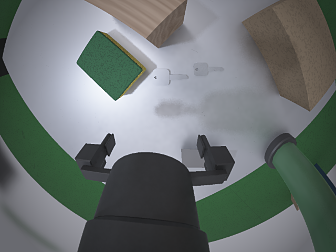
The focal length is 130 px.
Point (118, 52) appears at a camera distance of 0.14 m.
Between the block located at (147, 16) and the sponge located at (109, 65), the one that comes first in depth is the block.
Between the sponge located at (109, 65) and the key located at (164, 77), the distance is 0.08 m.
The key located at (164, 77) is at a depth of 0.17 m.
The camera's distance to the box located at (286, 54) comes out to 0.09 m.
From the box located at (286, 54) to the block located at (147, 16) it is 0.16 m.
